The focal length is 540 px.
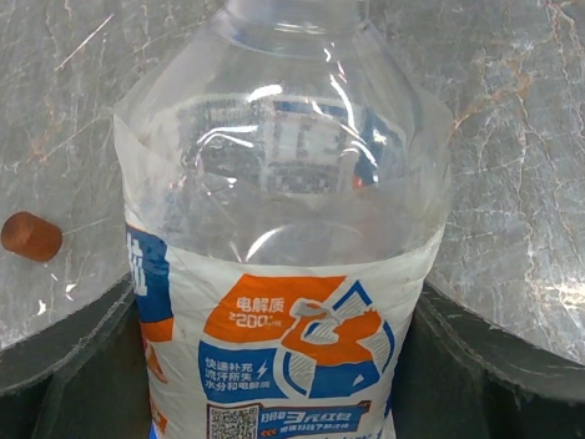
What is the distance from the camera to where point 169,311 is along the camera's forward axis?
0.316 feet

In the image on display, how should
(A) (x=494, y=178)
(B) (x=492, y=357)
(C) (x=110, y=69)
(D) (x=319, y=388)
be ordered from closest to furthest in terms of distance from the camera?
(B) (x=492, y=357)
(D) (x=319, y=388)
(A) (x=494, y=178)
(C) (x=110, y=69)

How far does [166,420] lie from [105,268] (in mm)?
271

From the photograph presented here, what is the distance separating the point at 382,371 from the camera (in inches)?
4.24

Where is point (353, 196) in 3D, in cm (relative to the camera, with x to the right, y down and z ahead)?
(1.0, -0.4, 8.7)

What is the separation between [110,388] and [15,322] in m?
0.33

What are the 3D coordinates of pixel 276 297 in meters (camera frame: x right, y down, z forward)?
(-0.003, 0.013, 0.090)

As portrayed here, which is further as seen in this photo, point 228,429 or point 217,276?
point 228,429

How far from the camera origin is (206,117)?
0.09 meters

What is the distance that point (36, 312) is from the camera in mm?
372

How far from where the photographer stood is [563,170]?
299 mm

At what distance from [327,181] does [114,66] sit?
0.40m

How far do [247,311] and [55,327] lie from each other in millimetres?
35

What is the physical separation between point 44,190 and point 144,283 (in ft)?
1.16

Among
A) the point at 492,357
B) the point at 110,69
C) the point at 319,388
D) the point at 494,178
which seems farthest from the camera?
the point at 110,69

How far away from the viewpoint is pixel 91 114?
42.3 centimetres

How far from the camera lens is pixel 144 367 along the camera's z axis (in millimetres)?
111

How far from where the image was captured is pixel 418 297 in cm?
11.2

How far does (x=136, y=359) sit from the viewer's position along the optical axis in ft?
0.35

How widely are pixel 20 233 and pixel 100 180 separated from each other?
2.64 inches

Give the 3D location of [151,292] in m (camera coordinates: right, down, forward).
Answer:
(-0.026, 0.013, 0.097)

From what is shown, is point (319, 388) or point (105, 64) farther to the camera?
point (105, 64)

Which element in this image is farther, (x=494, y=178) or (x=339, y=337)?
(x=494, y=178)
